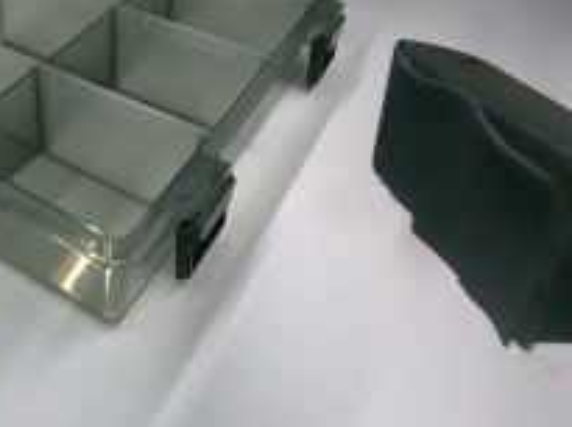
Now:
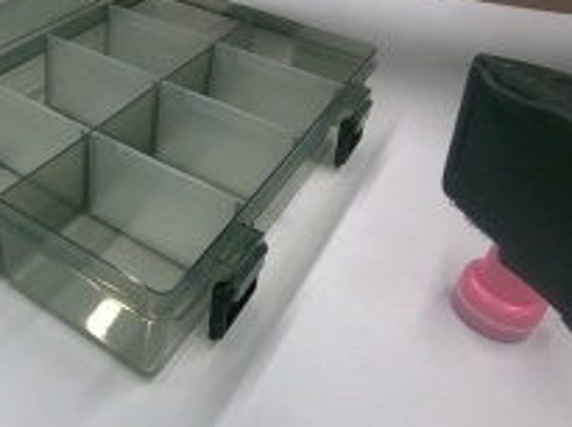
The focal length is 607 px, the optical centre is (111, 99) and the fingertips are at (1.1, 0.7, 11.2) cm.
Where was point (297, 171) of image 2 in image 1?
[266, 95]
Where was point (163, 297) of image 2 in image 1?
[121, 242]
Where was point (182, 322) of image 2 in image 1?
[147, 263]
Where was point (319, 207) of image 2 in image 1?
[291, 131]
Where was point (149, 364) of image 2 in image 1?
[112, 310]
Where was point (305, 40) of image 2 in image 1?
out of view
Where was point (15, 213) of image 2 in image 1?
out of view
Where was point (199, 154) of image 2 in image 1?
[161, 82]
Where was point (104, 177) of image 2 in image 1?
[58, 112]
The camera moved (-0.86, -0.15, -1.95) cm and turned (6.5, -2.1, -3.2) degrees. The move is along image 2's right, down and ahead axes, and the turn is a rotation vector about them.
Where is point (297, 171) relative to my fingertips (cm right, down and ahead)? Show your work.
In image 1: (266, 95)
Lens distortion: small
Without the rotation = (266, 95) rotated by (-6.5, 2.1, 3.2) degrees = (289, 174)
Shift in x = 289 - 297 = -8 px, too small to triangulate
Estimated depth ~ 24.7 cm
Right of the camera = (x - centre x) * depth / focal length = (297 - 111) * 24.7 / 607 = 7.6 cm
Down from the camera = (y - centre y) * depth / focal length = (171 - 99) * 24.7 / 607 = 2.9 cm
From the fingertips = (right, down, depth) - fingertips = (7.6, 2.9, 24.7) - (1.1, 0.7, 11.2) = (6.5, 2.2, 13.5) cm
If I closed now, would that point be between the fingertips? no
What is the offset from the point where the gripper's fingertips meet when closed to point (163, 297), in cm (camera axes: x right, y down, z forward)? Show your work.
In image 1: (121, 242)
Lens distortion: small
Without the rotation = (121, 242) rotated by (-6.5, 2.1, 3.2) degrees = (134, 318)
Shift in x = 134 - 163 = -29 px
Pixels from centre = 134 - 111 = 23 px
Depth = (focal length * move right - pixels from centre * move ahead) / shift = (607 * (-0.86) - 23 * (-1.95)) / (-29) = (-522.02 - (-44.85)) / (-29) = -477.17 / (-29) = 16.5 cm
Right of the camera = (x - centre x) * depth / focal length = (163 - 111) * 16.5 / 607 = 1.4 cm
Down from the camera = (y - centre y) * depth / focal length = (297 - 99) * 16.5 / 607 = 5.4 cm
From the fingertips = (right, down, depth) - fingertips = (1.4, 5.4, 16.5) - (1.1, 0.7, 11.2) = (0.3, 4.7, 5.3) cm
If I closed now, would that point be between the fingertips? no
